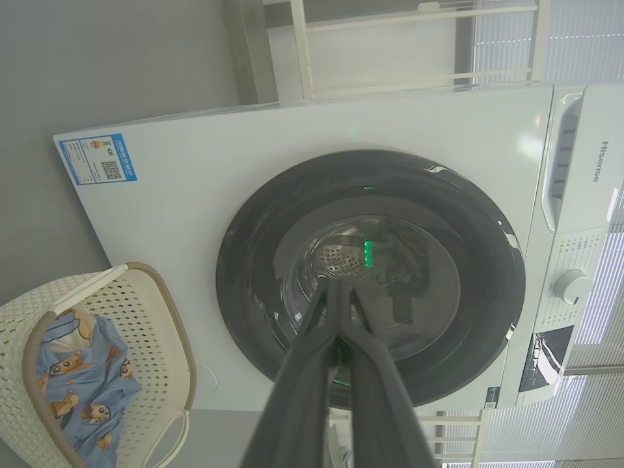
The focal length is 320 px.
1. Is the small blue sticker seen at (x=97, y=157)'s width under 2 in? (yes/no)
no
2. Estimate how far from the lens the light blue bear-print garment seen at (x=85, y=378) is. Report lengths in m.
Estimated at 0.414 m.
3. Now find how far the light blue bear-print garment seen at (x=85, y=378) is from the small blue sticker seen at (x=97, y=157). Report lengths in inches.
Best guess: 11.9 in.
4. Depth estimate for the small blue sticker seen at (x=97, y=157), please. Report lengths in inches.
It's 17.5 in away.
